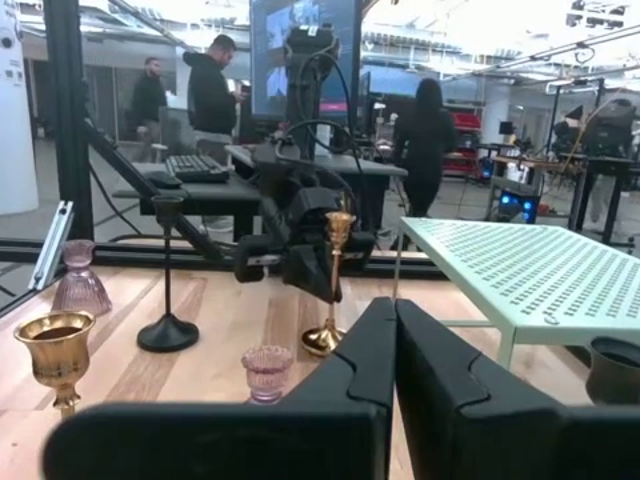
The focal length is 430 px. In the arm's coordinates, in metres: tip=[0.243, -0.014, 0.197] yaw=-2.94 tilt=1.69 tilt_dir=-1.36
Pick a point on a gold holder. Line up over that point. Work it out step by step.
Gold holder: pixel (54, 334)
Spot straight below the gripper: below the image
Gap right in the image ≈ -0.156 m
Gap up in the image ≈ 0.096 m
Image right, in the arm's axes = (cos(yaw), sin(yaw)) = (cos(-2.94), sin(-2.94)) = (-0.980, -0.200)
Image up, in the arm's axes = (-sin(yaw), cos(yaw)) = (0.200, -0.980)
Move = gap right · image right + gap up · image up = -0.156 · (-0.980, -0.200) + 0.096 · (0.200, -0.980) = (0.172, -0.063) m
New position = tip + move = (0.243, -0.014) + (0.172, -0.063) = (0.415, -0.077) m
Length of the move = √(0.172² + (-0.063)²) = 0.183 m
Lined up before moving (within 0.02 m)? 0.183 ≥ 0.02, so no
